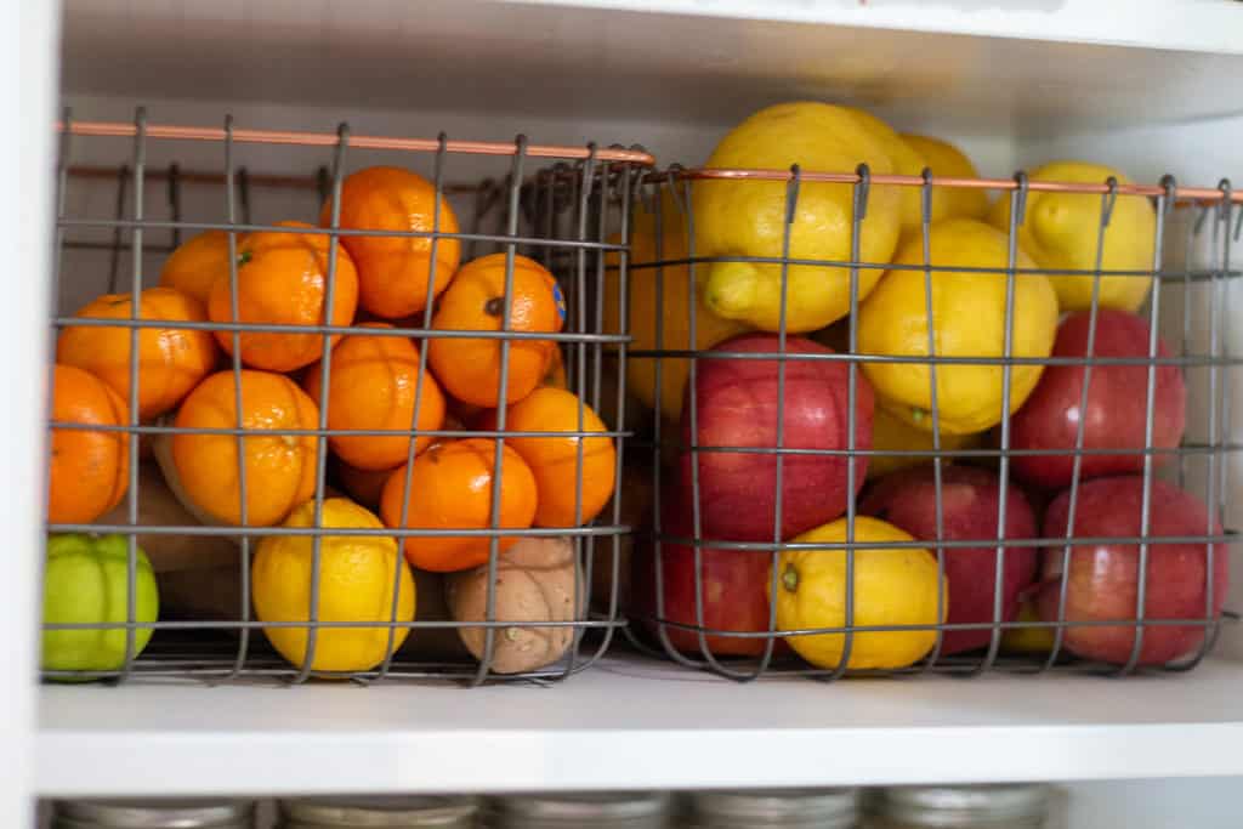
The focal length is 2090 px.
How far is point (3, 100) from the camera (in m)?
0.725
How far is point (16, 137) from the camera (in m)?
0.725
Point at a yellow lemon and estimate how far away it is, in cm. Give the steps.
Position in the image: (810, 226)
Opposite edges: (758, 325), (827, 104)
Span in the image = √((827 − 758)² + (325 − 104)²) = 232 px
Real span ≈ 10.2 cm
Depth = focal length × real span / span in the image = 2090 × 10.2 / 232 = 91.9 cm
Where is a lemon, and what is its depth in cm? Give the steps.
Position in the image: (667, 312)
Opposite edges: (664, 191), (669, 419)
Span in the image = √((669 − 664)² + (419 − 191)²) = 228 px
Real span ≈ 10.7 cm
Depth = focal length × real span / span in the image = 2090 × 10.7 / 228 = 98.1 cm
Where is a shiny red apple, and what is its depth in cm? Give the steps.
Position in the image: (755, 427)
Opposite edges: (737, 539), (805, 339)
Span in the image = √((805 − 737)² + (539 − 339)²) = 211 px
Real span ≈ 9.2 cm
Depth = focal length × real span / span in the image = 2090 × 9.2 / 211 = 91.1 cm
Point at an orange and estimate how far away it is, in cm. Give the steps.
Position in the image: (154, 348)
Opposite edges: (60, 338), (215, 358)
Span in the image = √((215 − 60)² + (358 − 338)²) = 156 px
Real span ≈ 6.4 cm
Depth = focal length × real span / span in the image = 2090 × 6.4 / 156 = 85.7 cm
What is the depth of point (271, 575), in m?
0.854
